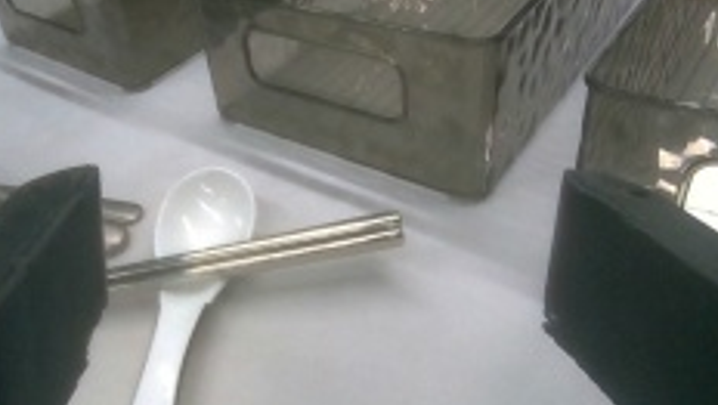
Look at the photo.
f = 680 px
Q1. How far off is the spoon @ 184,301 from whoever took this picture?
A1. Approximately 9.4 in.

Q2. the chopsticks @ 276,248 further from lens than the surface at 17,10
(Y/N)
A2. N.

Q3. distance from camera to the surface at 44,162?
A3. Approximately 13.0 in.

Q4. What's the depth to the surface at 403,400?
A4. Approximately 8.8 in.

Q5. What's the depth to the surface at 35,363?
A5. Approximately 2.8 in.

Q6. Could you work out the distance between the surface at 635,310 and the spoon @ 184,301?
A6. Approximately 7.4 in.

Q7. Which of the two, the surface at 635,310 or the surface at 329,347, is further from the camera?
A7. The surface at 329,347.

